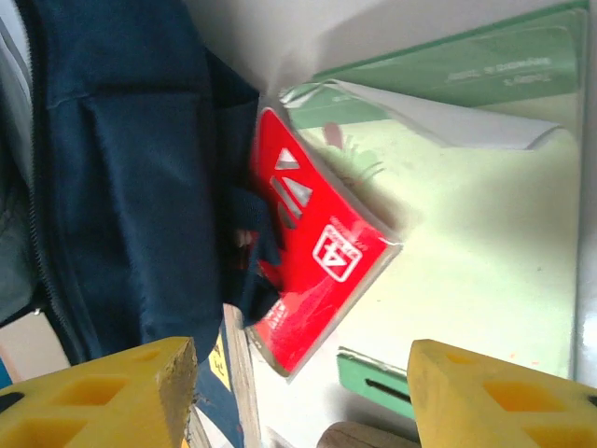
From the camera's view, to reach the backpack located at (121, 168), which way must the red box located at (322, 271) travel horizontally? left
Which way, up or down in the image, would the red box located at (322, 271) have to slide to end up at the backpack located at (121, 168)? up
